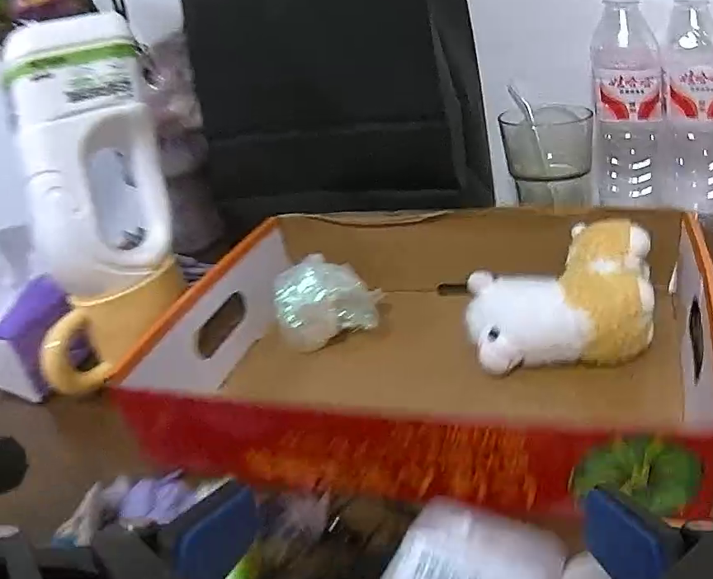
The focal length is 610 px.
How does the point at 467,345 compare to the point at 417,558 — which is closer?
the point at 417,558

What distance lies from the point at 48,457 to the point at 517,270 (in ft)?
1.25

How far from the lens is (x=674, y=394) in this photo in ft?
1.05

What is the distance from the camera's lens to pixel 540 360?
35.9 centimetres

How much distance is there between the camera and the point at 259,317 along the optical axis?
1.564 ft

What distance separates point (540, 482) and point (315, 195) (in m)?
0.38

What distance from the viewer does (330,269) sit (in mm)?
437

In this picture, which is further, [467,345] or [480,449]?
[467,345]

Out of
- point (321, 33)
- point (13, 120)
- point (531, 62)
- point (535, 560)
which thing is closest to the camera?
point (535, 560)

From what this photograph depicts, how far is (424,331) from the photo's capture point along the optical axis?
0.44 m

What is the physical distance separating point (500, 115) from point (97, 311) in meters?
0.38

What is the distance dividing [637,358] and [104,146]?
0.41 m

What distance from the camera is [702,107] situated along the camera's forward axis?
440 millimetres

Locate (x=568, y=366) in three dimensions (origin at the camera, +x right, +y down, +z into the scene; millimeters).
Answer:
(132, 47, 364)

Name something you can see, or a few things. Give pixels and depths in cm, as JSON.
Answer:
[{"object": "red box", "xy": [421, 452], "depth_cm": 26.5}]

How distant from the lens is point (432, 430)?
25.6cm

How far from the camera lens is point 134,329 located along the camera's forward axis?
0.45 meters

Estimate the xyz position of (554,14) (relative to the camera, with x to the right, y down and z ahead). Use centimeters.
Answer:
(17.4, -25.7, 50.4)
